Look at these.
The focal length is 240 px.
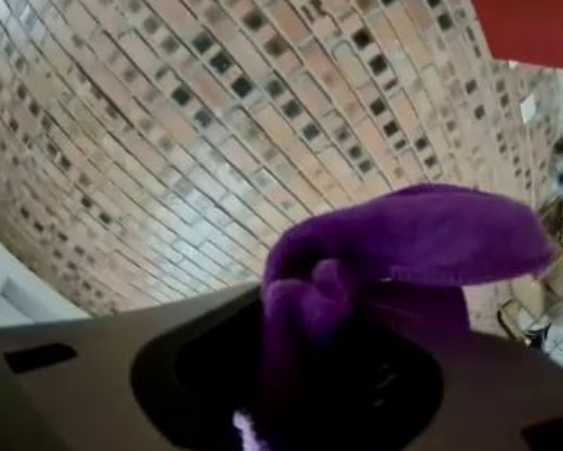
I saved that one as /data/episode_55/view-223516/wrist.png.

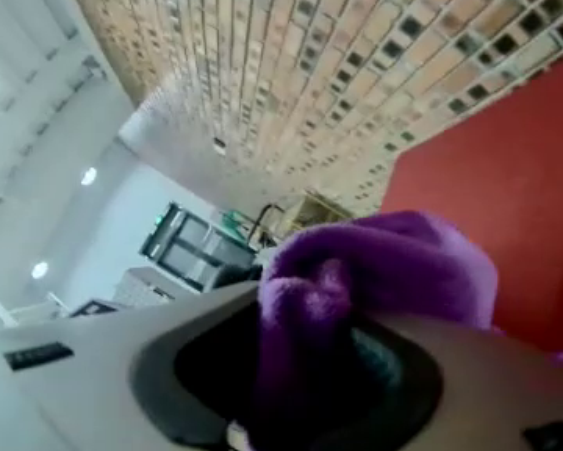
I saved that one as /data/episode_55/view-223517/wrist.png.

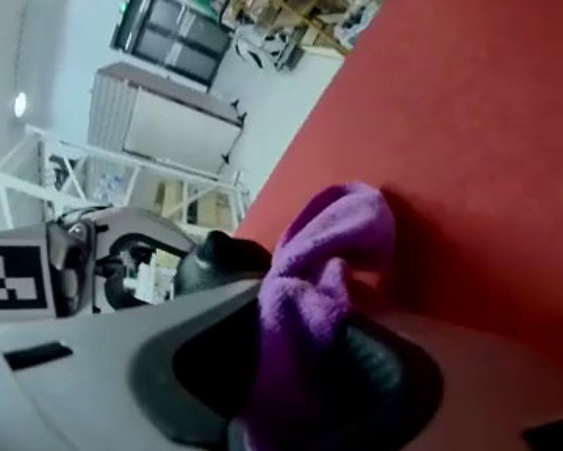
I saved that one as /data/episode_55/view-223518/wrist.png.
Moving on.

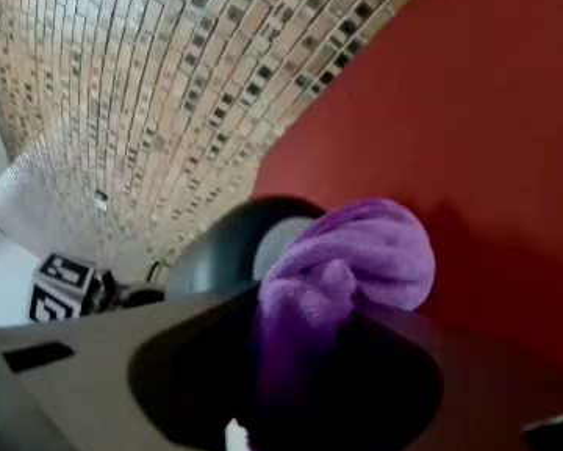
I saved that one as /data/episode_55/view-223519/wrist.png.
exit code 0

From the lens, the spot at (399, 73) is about 25.1 cm away.
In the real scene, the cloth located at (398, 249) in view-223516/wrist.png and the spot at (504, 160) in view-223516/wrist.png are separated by 100.6 cm, point to point.
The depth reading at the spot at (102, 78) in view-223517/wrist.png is 159.4 cm.
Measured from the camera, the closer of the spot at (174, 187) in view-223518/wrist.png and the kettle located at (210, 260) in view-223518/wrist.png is the kettle located at (210, 260) in view-223518/wrist.png.
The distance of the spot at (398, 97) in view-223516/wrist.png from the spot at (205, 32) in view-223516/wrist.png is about 51.5 cm.
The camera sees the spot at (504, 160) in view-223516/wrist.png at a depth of 67.3 cm.
